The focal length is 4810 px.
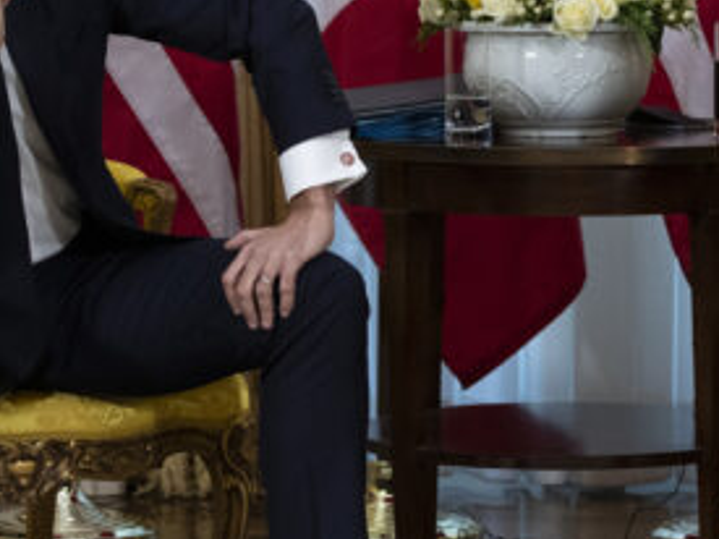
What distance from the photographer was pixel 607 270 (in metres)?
10.6

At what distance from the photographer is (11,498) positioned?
6934mm

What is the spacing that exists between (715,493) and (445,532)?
1.34 m

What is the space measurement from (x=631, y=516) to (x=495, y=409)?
94cm

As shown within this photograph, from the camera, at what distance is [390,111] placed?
8446 mm

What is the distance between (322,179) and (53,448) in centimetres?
54

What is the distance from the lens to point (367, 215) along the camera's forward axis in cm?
954

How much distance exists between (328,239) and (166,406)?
0.39m

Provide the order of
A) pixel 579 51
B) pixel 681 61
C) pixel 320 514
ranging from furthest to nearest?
pixel 681 61 > pixel 579 51 > pixel 320 514

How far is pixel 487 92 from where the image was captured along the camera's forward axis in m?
7.86

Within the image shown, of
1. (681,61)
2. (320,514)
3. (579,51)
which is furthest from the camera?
(681,61)

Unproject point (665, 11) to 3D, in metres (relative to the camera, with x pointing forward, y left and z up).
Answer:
(7.91, -0.50, 0.42)

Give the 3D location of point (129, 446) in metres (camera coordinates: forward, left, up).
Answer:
(6.95, 0.33, -0.25)

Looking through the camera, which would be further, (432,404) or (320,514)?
(432,404)

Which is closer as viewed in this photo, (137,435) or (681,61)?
(137,435)

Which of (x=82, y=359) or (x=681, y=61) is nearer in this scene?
(x=82, y=359)

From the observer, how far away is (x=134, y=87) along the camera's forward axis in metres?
9.73

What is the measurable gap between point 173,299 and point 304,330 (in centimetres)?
25

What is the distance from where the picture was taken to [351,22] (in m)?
9.59

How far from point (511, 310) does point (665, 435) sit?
135cm

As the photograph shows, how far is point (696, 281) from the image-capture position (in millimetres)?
7928

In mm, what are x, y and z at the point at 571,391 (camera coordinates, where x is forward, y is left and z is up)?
(10708, -471, -271)

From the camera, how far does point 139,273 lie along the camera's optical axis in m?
6.92
